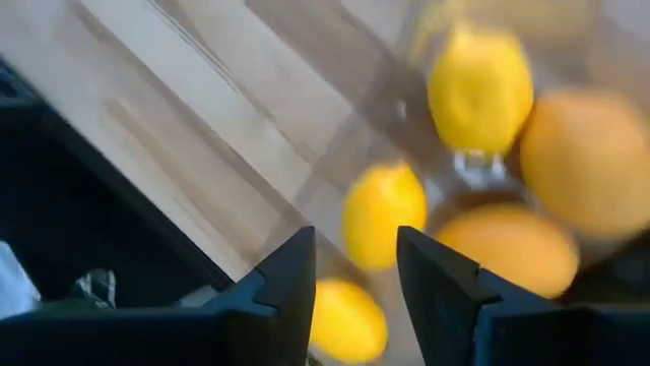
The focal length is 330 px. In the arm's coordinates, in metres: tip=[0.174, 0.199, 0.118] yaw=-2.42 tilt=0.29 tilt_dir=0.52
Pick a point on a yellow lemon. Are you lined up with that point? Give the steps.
Yellow lemon: at (384, 204)
Going straight down, the gripper lands at: (394, 169)
Offset right in the picture ~ -0.003 m
Offset up in the picture ~ -0.019 m
Picture right, in the arm's axes = (cos(yaw), sin(yaw)) = (cos(-2.42), sin(-2.42)) = (-0.751, -0.661)
Picture up, in the arm's axes = (-sin(yaw), cos(yaw)) = (0.661, -0.751)
Move = offset right * picture right + offset up * picture up = -0.003 * (-0.751, -0.661) + (-0.019) * (0.661, -0.751) = (-0.010, 0.016) m
New position = tip + move = (0.174, 0.199) + (-0.010, 0.016) = (0.164, 0.215) m
Distance to move = sqrt((-0.010)**2 + 0.016**2) = 0.019 m
Lined up (within 0.02 m)? 0.019 < 0.02, so yes
